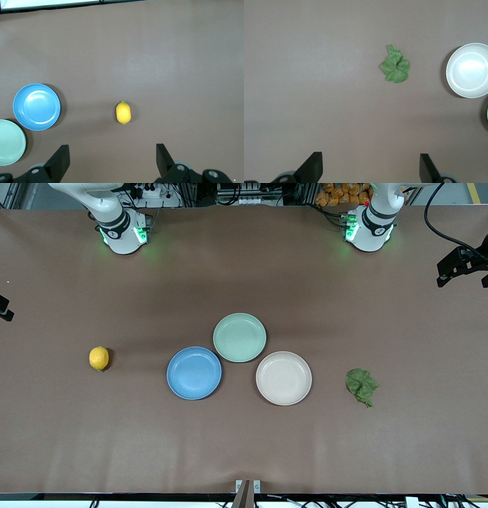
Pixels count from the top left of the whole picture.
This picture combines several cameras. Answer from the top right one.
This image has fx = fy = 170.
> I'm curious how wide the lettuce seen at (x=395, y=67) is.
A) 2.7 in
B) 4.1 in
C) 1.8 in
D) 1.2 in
B)
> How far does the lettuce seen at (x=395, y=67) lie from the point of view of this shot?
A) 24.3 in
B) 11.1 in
A)
